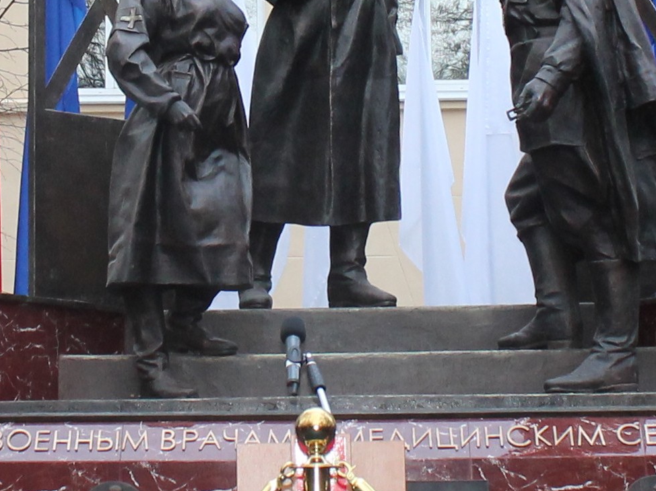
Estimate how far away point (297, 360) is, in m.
6.70
